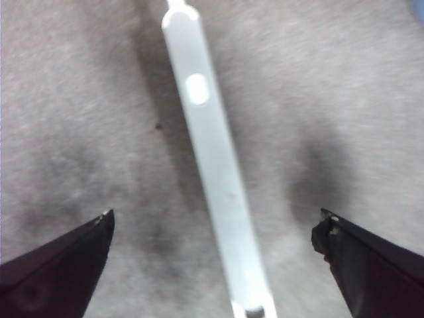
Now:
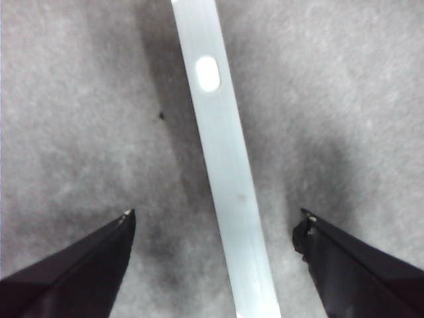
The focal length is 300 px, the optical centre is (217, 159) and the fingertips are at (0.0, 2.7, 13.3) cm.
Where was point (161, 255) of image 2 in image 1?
[163, 251]
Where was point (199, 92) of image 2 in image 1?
[190, 105]
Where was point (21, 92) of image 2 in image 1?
[32, 109]
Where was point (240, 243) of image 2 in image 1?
[233, 236]
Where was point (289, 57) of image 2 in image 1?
[267, 71]
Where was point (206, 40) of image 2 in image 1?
[194, 60]
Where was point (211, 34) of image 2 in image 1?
[199, 54]
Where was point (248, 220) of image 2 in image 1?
[238, 216]
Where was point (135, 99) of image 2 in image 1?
[134, 112]
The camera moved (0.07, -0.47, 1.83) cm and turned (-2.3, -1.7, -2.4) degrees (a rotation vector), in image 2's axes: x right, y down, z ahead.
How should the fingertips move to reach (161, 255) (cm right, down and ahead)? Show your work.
Same point in image 1: (163, 251)
Lens distortion: small
Corrected for the turn = (163, 251) rotated by (2.3, 1.7, 2.4) degrees = (169, 235)
Parallax in y = 235 − 255 = -20 px
Pixels from centre = 235 − 159 = 76 px
Depth = (focal length × move down − pixels from centre × move ahead) / parallax = (300 × (-0.47) − 76 × 1.83) / (-20) = (-141 − 139.08) / (-20) = -280.08 / (-20) = 14.0 cm
Right of the camera = (x − centre x) × depth / focal length = (161 − 217) × 14.0 / 300 = -2.6 cm
Down from the camera = (y − centre y) × depth / focal length = (255 − 159) × 14.0 / 300 = 4.5 cm
From the fingertips = (right, down, depth) − fingertips = (-2.6, 4.5, 14.0) − (0.0, 2.7, 13.3) = (-2.6, 1.8, 0.7) cm
Would the fingertips close on that exact spot? no
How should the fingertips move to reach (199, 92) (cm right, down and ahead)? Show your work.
Same point in image 1: (190, 105)
Lens distortion: small
Corrected for the turn = (190, 105) rotated by (2.3, 1.7, 2.4) degrees = (201, 92)
Parallax in x = 201 − 199 = 2 px, too small to triangulate
Depth ≈ 12.4 cm
Right of the camera = (x − centre x) × depth / focal length = (199 − 217) × 12.4 / 300 = -0.7 cm
Down from the camera = (y − centre y) × depth / focal length = (92 − 159) × 12.4 / 300 = -2.8 cm
From the fingertips = (right, down, depth) − fingertips = (-0.7, -2.8, 12.4) − (0.0, 2.7, 13.3) = (-0.7, -5.5, -0.9) cm
Would the fingertips close on that exact spot? no
